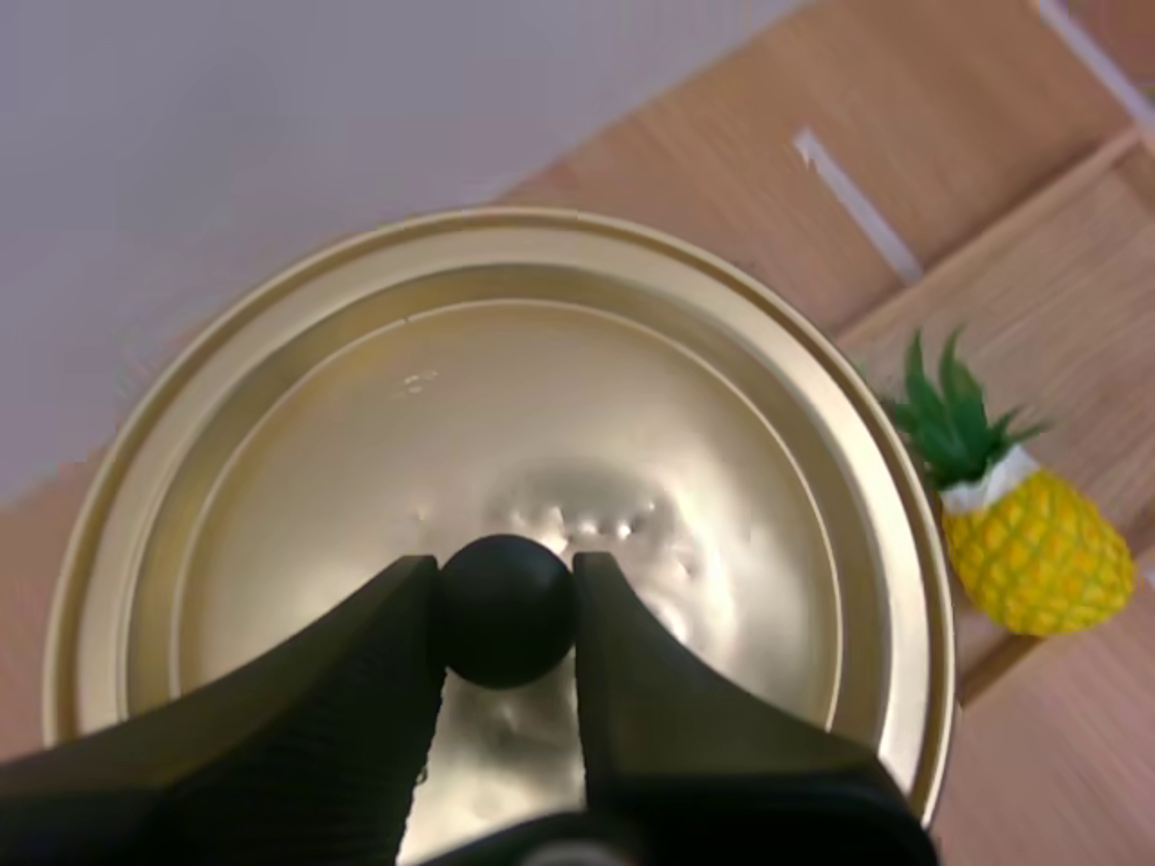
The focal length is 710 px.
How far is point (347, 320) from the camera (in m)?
0.146
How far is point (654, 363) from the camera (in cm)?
15.0
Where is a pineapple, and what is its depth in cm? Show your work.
Pixel: (1044, 567)
Edge pixels: (906, 372), (1087, 626)
Span in pixels = sqrt((1087 - 906)**2 + (626 - 372)**2) = 312 px
Real span ~ 11.4 cm
Distance = focal length * real span / span in pixels = 710 * 11.4 / 312 = 25.9 cm
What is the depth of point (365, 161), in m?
0.324
